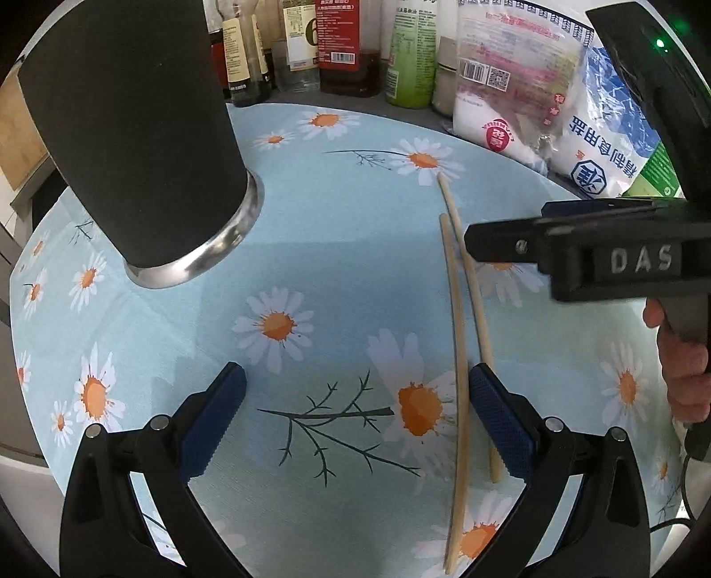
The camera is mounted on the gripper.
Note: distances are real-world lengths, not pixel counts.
Query: How far apart, point to point, are point x=297, y=215 and point x=166, y=397? Reply in plain English.
Result: Around 12.7 cm.
Query: How far apart, point to point, are point x=237, y=106 and point x=242, y=466? Reply in plain English.
Result: Around 36.3 cm.
Query: How far apart, point to point, are point x=208, y=261 and point x=442, y=274? Reply in plain English.
Result: Around 13.0 cm.
Query: What's the camera depth reading for point x=437, y=88? Reply in plain English.
Result: Point x=437, y=88 sits about 22.0 cm away.
Query: At what distance from the camera does point x=442, y=274 appear? Reply in plain English.
Result: 14.0 cm.
Query: In this photo, does point x=166, y=397 lie less than 20 cm from the point the shot was taken from? Answer yes or no.
Result: Yes.
Query: Estimate how far from the lens point x=237, y=106 is. Reply in plain English.
Result: 26.4 cm.
